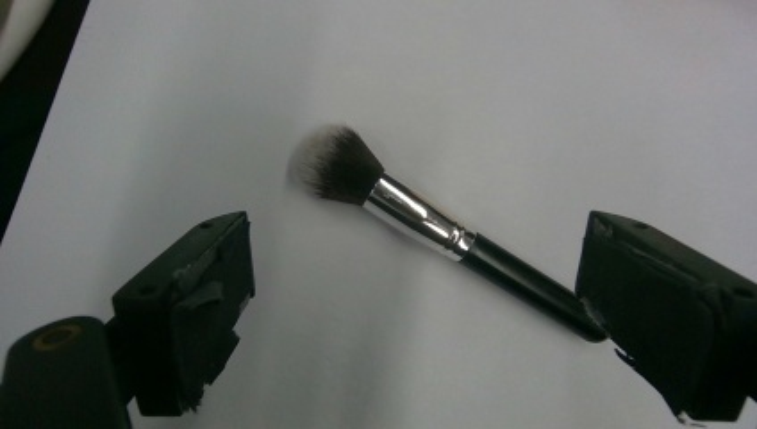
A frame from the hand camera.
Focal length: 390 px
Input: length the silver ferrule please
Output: 49 mm
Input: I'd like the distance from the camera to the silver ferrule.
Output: 171 mm
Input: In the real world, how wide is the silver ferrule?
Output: 16 mm
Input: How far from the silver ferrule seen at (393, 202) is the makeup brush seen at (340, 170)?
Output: 27 mm
